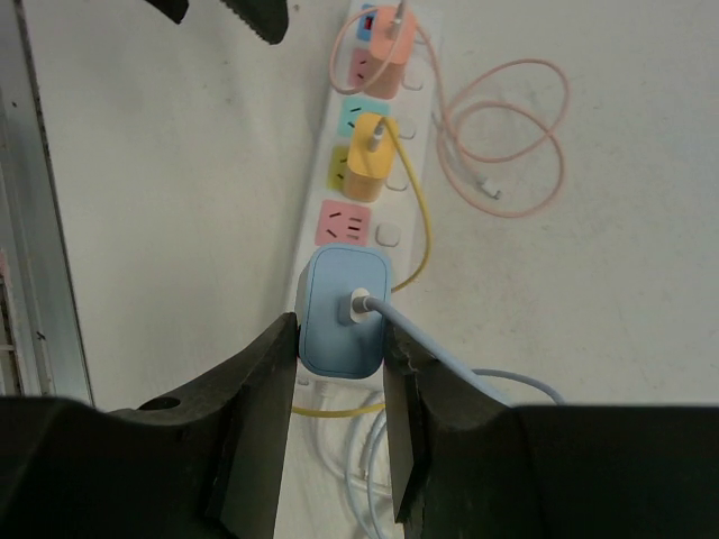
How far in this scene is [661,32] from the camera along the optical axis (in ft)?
1.34

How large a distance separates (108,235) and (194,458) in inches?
11.84

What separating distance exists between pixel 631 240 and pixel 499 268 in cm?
12.0

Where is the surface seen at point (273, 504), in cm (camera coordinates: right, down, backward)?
(-2.2, 5.8, -11.1)

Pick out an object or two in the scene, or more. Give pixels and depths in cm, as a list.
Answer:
- orange plug (387,45): 28.6 cm
- free pink socket (344,222): 29.9 cm
- yellow plug (372,163): 26.6 cm
- power strip (326,195): 30.2 cm
- table (167,168): 32.4 cm

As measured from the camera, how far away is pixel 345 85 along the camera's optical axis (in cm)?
32.4

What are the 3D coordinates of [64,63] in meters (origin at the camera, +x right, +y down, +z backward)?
(-0.226, -0.163, -0.333)

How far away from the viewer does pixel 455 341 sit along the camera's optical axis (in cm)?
32.2

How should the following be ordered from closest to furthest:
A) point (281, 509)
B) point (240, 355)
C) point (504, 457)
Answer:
point (504, 457) → point (240, 355) → point (281, 509)

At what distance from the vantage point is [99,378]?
0.29 meters

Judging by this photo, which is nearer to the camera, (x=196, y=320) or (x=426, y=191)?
(x=196, y=320)

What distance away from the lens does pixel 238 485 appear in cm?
7.9

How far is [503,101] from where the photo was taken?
1.220ft

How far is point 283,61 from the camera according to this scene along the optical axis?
35.5 centimetres

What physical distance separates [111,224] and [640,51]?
1.565 feet

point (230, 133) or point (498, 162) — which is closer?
point (230, 133)

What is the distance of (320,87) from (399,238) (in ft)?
0.49

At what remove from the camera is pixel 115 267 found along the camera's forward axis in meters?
0.30
